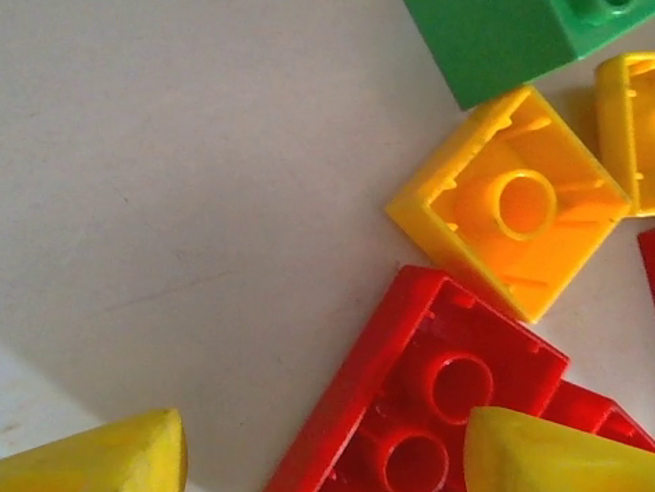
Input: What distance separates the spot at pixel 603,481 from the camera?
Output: 7.2 centimetres.
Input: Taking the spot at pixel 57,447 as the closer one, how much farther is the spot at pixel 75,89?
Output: 2.5 centimetres.
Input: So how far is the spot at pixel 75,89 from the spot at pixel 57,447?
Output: 6.4 centimetres.
